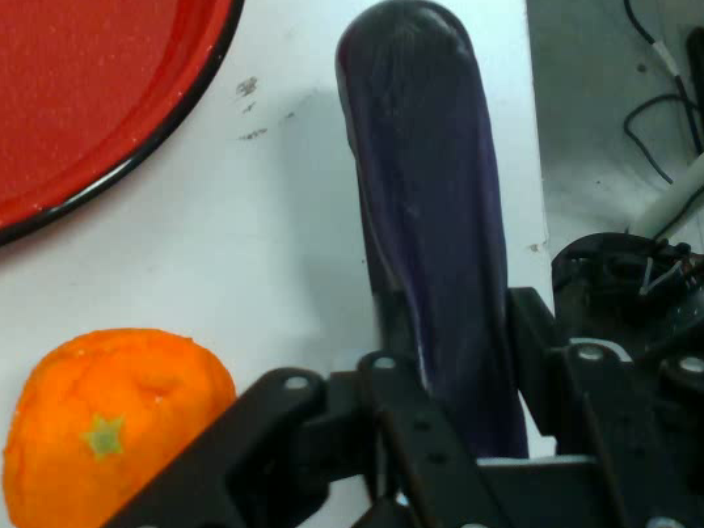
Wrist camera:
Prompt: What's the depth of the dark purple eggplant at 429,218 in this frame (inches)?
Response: around 7.3in

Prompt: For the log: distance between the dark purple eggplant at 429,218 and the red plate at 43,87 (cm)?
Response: around 14.6cm

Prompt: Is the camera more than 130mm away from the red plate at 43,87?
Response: yes

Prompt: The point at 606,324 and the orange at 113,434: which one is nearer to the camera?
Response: the orange at 113,434

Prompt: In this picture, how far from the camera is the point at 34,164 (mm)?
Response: around 245mm

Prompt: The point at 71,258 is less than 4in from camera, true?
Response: no

